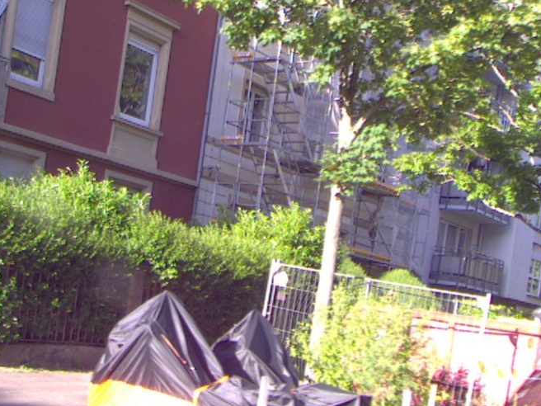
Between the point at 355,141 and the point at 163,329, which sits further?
the point at 355,141

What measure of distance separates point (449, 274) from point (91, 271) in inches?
820

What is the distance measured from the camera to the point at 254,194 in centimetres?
2213

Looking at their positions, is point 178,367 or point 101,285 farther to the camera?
point 101,285

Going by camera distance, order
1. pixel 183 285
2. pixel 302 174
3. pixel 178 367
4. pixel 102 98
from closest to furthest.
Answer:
pixel 178 367
pixel 183 285
pixel 102 98
pixel 302 174

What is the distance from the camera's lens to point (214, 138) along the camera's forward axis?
20838 mm

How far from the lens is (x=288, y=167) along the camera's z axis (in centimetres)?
2216

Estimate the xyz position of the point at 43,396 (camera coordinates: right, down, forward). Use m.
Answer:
(-2.67, 2.17, 9.23)

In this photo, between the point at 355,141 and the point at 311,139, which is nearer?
the point at 355,141

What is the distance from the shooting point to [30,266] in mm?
10942

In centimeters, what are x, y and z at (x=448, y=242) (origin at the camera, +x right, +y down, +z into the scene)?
(748, 167, 3520)

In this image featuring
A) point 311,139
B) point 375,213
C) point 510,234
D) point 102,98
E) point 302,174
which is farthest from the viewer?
point 510,234

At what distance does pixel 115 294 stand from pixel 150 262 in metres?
0.76

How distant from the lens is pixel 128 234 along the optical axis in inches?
503

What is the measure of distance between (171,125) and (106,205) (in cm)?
667

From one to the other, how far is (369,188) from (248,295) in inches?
191

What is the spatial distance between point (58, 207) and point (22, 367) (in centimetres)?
234

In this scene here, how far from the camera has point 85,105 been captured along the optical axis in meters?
17.4

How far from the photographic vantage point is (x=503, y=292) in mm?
33464

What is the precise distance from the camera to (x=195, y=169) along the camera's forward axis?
66.6 ft

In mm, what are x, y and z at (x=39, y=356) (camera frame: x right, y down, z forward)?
(-3245, 2073, 11091)

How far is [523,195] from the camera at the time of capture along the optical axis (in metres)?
19.2

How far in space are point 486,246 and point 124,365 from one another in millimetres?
28815
